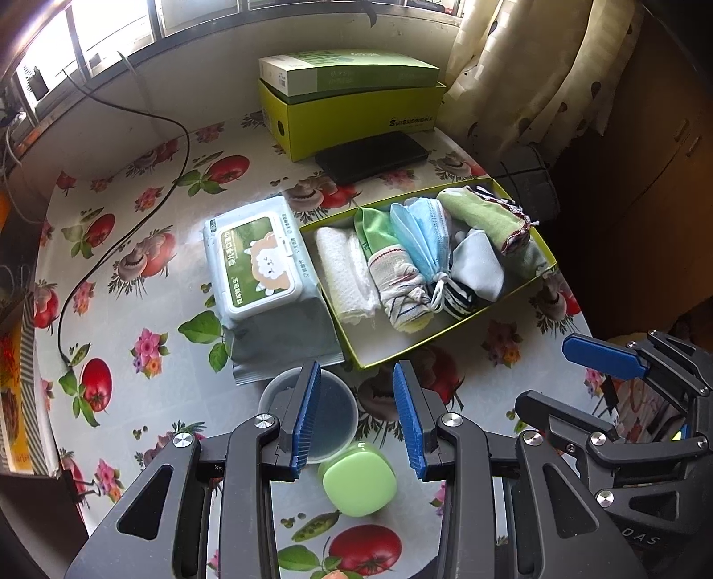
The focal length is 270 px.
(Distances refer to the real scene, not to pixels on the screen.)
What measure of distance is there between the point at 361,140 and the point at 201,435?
0.439 metres

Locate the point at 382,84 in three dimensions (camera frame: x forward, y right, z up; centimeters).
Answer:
(29.6, 3.8, 29.9)

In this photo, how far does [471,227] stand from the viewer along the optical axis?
27.6 centimetres

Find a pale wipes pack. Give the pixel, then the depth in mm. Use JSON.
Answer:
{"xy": [262, 276], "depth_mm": 206}

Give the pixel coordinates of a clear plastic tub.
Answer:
(331, 418)

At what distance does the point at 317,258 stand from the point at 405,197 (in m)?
0.126

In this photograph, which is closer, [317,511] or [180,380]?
[317,511]

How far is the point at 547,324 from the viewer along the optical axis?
28.3cm

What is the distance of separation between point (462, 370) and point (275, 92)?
419 millimetres

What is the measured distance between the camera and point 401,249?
252 millimetres

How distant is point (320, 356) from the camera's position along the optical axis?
22.5 cm

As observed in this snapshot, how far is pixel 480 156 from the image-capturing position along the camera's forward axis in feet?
1.552

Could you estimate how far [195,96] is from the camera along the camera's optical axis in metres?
0.312

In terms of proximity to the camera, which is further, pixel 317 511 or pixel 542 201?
pixel 542 201

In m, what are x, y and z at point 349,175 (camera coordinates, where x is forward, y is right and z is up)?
(0.338, -0.007, 0.164)

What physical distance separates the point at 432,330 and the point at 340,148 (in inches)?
11.37

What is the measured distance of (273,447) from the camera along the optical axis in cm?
7.3

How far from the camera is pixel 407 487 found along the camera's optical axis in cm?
20.7

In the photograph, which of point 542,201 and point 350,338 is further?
point 542,201
